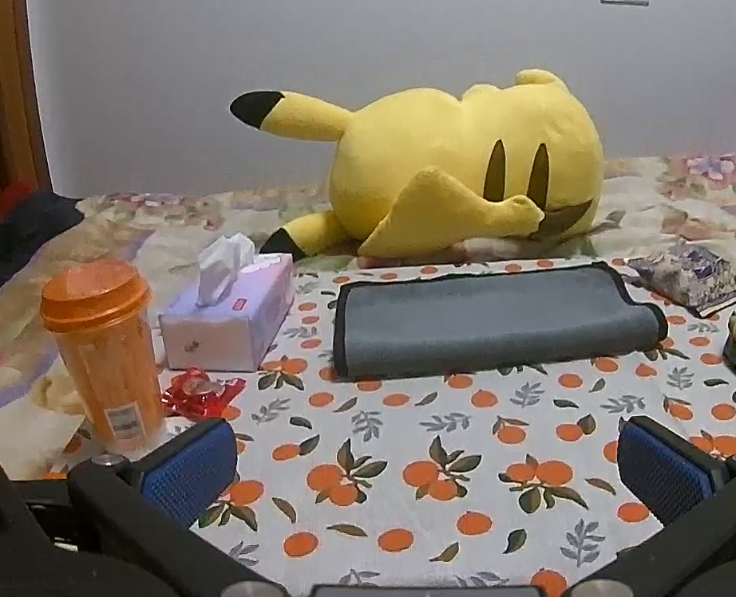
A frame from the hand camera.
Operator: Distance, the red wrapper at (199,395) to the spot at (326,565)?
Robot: 206 millimetres
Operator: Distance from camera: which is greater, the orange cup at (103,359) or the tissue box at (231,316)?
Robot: the tissue box
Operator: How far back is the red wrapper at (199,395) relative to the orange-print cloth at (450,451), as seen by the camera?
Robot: 67 millimetres
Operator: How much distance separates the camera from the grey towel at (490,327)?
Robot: 528 millimetres
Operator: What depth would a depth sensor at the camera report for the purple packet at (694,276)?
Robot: 572 millimetres
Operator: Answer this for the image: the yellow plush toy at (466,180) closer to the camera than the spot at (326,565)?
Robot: no
